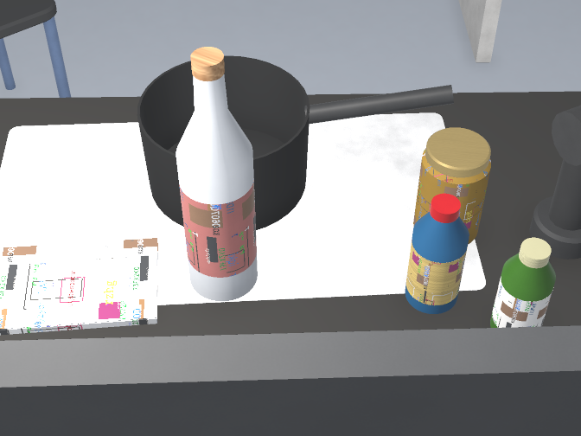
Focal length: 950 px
> Let me know the depth of the jar at <455, 174>. Use a full sentence.
The camera sees the jar at <455, 174> at a depth of 1015mm.
> For the log: distance between the surface at <71, 298> and the jar at <455, 174>? Use a full sentence.
The 3D distance between the surface at <71, 298> and the jar at <455, 174> comes to 438mm.
> How far does the bottle at <525, 287> lie from the point of view of this shot? Use a full sentence.
The distance between the camera and the bottle at <525, 287> comes out to 942mm.
> Taking depth into account, what's the distance between the bottle at <525, 287> and the surface at <398, 195>? Tell me briefly.
Straight-line distance, the bottle at <525, 287> to the surface at <398, 195>: 264mm.
